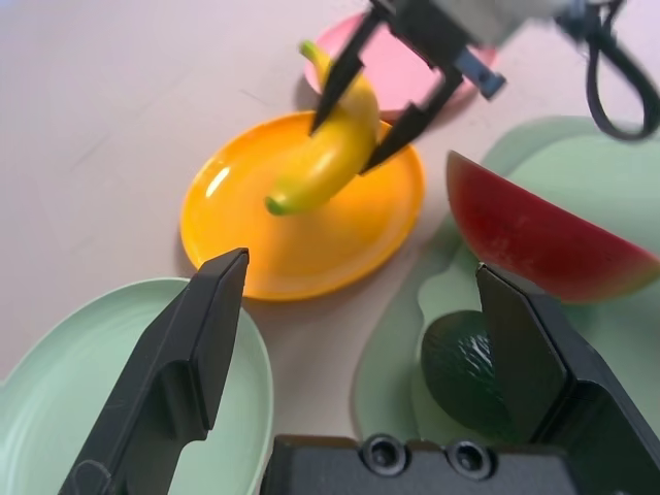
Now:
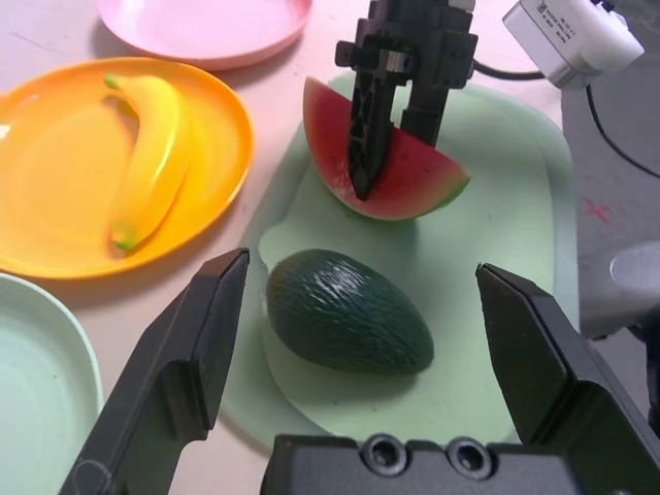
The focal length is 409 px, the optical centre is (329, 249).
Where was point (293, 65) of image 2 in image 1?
[471, 114]
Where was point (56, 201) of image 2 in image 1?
[254, 231]
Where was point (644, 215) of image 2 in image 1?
out of view
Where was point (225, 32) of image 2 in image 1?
[408, 84]
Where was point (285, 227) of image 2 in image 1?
[445, 277]
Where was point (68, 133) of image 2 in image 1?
[269, 174]
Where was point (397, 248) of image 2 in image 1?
[566, 316]
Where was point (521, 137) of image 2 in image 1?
out of view
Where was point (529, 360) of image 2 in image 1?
on the gripper
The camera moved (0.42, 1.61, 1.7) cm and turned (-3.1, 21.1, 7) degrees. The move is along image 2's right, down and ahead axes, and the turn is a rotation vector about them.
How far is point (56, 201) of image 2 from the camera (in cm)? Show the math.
In image 1: (254, 231)
Lens distortion: small
Corrected for the turn = (254, 231) rotated by (3.1, -21.1, -7) degrees = (75, 225)
Disparity in y = 225 − 201 = 24 px
Pixels from centre = 225 − 249 = -24 px
Depth = (focal length × move down − pixels from centre × move ahead) / disparity = (409 × 1.61 − (-24) × 1.7) / 24 = (658.49 − (-40.8)) / 24 = 699.29 / 24 = 29.1 cm
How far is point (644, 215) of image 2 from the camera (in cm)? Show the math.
In image 1: out of view, so can't triangulate
Estimated depth ≈ 127.0 cm
